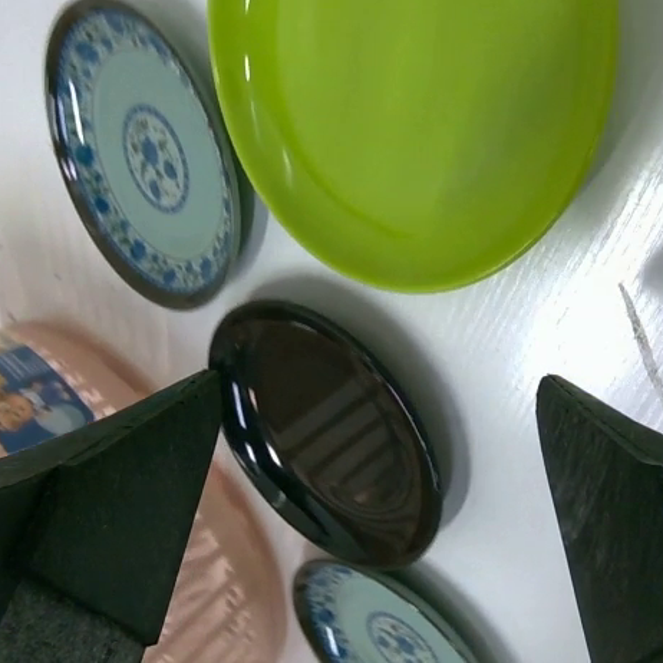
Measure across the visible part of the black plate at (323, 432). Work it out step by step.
Real span ≈ 14.4 cm
Opposite edges: (234, 310), (415, 557)
Apparent span = √((415 - 234)² + (557 - 310)²) = 306 px
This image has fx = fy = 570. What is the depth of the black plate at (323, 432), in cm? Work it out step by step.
Distance = focal length · real span / apparent span = 570 · 14.4 / 306 = 26.8 cm
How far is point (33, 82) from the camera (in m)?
0.330
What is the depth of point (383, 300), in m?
0.234
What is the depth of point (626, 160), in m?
0.158
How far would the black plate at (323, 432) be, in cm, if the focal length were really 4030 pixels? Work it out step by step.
Distance = focal length · real span / apparent span = 4030 · 14.4 / 306 = 189.6 cm
